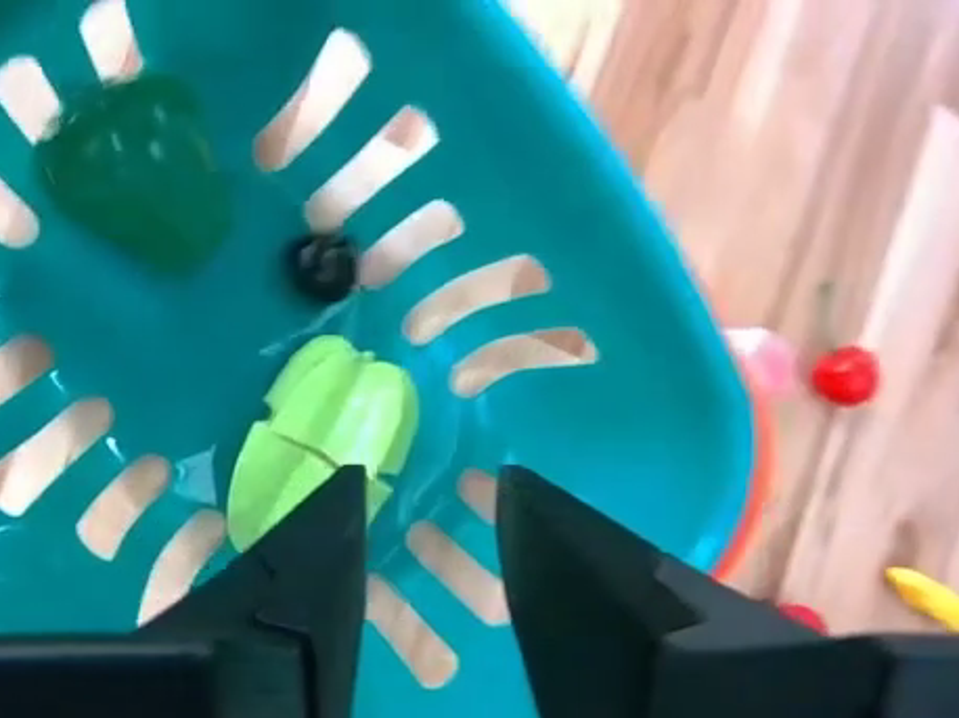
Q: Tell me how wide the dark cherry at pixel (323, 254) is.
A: I'd put it at 2.3 cm.
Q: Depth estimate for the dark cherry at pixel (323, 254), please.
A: About 22.7 cm.
